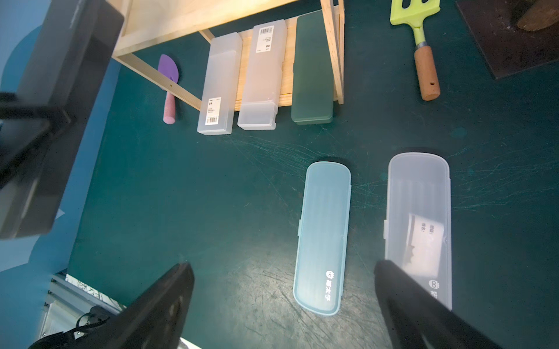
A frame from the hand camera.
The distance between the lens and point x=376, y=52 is 0.356 m.
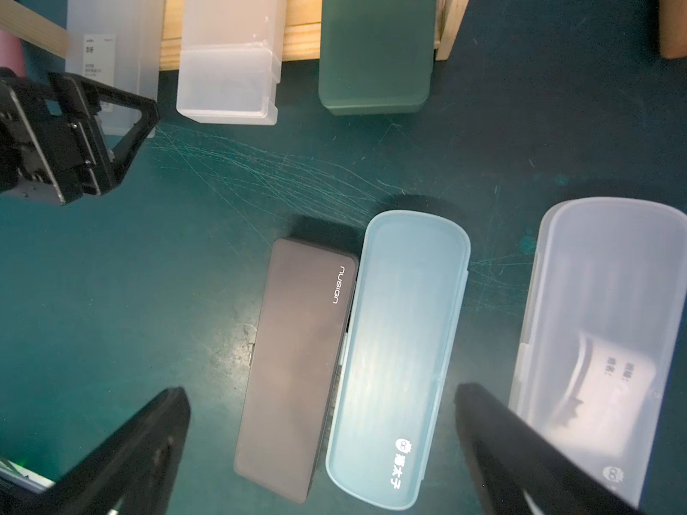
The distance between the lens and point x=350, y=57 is 0.179 m.
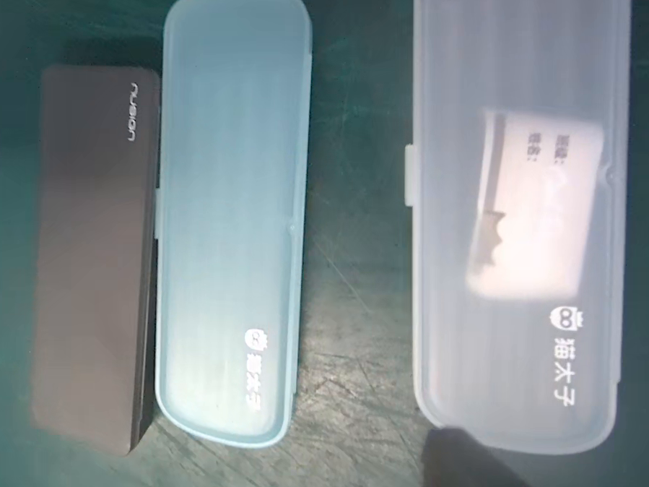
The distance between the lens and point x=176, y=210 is 0.243 m.
